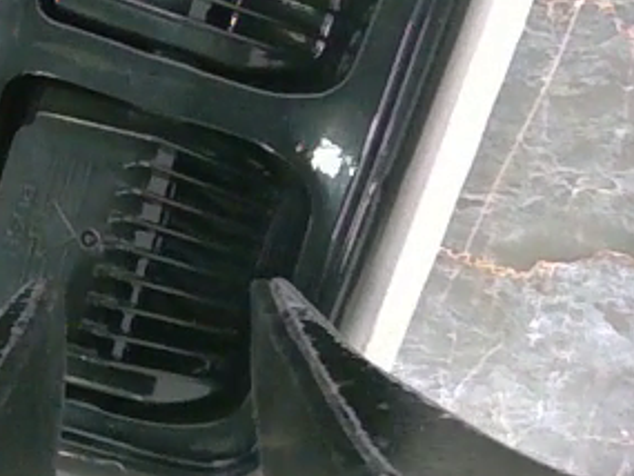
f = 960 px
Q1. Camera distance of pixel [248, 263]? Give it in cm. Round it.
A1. 16 centimeters or so.

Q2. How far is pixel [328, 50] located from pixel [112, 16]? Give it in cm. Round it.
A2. Around 4 centimeters, point to point.

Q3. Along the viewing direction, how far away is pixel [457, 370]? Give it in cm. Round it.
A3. Close to 24 centimeters.

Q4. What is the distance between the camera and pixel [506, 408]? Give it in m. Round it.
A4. The depth is 0.24 meters.

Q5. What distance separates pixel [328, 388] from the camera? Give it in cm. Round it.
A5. Estimated at 10 centimeters.

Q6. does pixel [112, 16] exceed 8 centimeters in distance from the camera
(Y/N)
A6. Y

